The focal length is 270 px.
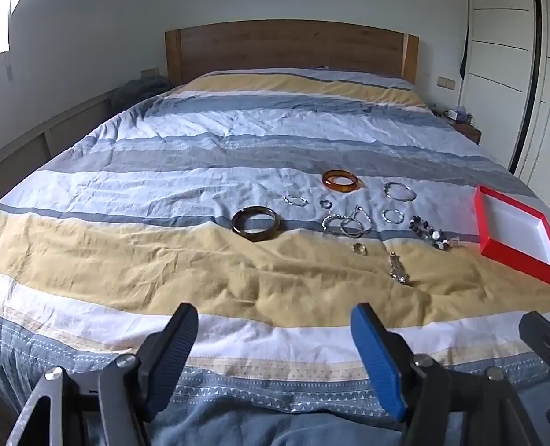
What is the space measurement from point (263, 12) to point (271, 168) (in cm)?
167.2

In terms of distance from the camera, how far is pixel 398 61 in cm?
159.4

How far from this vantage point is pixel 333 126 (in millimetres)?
896

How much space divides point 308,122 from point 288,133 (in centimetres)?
15.1

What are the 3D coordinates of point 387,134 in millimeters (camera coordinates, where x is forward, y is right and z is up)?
(845, 387, 308)

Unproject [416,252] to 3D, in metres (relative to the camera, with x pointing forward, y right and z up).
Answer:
(0.376, 0.218, -0.044)

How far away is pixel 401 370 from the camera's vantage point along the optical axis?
0.220ft

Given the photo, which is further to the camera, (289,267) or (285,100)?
(285,100)

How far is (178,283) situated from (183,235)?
10.4 cm

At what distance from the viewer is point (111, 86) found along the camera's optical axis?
162.5cm

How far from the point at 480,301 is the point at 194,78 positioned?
2116 millimetres

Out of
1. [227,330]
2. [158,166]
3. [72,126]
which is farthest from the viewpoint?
[72,126]

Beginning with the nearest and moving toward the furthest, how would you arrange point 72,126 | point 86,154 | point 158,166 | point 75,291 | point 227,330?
point 227,330 → point 75,291 → point 158,166 → point 86,154 → point 72,126

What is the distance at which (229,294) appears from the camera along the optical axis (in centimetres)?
31.6

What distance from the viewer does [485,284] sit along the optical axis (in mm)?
314

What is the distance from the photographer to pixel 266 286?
0.324 m

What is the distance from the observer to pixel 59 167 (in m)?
0.634

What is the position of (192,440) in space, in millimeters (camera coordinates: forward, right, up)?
(162, -69, -179)

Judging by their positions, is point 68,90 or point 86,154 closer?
point 86,154

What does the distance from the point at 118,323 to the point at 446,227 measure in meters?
0.538

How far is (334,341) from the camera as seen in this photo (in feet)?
0.867

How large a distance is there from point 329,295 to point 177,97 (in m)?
1.456

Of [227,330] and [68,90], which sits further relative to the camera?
[68,90]
